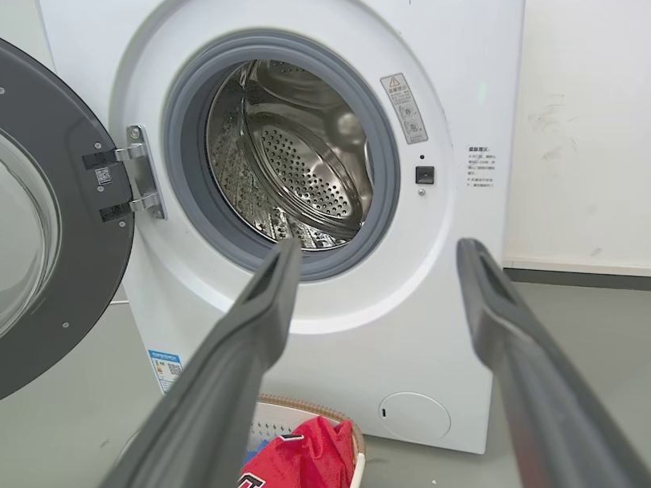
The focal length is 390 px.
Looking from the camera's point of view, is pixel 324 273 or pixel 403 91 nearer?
pixel 403 91

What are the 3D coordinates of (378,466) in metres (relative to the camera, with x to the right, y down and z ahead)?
(0.087, 0.370, 0.664)

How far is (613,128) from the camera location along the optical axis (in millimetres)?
855

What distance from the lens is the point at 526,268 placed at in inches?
42.10

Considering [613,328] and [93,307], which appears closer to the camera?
[93,307]

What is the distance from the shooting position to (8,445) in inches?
31.98

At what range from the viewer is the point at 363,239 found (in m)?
0.532

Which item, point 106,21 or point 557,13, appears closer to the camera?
point 106,21

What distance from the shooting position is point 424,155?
45.8cm

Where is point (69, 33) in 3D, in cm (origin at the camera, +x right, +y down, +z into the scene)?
(-33.7, -27.8, 53.8)

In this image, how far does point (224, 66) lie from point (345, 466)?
0.552 metres

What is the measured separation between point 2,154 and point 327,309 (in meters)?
0.440

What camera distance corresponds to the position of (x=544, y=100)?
2.915 ft

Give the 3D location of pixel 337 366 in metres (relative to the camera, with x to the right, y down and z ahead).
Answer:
(0.019, 0.193, 0.632)

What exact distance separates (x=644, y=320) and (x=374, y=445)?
730 millimetres

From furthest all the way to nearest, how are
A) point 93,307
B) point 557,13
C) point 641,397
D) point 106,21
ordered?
point 557,13 > point 641,397 > point 93,307 > point 106,21

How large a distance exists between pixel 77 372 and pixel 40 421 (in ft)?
0.462

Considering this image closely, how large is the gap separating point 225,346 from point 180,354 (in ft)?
2.388

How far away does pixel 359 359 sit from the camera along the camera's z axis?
609 mm

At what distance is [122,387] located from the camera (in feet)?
3.022

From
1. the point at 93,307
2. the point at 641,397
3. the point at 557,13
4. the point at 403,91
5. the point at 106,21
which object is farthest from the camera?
the point at 557,13

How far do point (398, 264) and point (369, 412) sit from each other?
0.279 meters

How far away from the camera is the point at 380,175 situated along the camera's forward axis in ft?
1.597
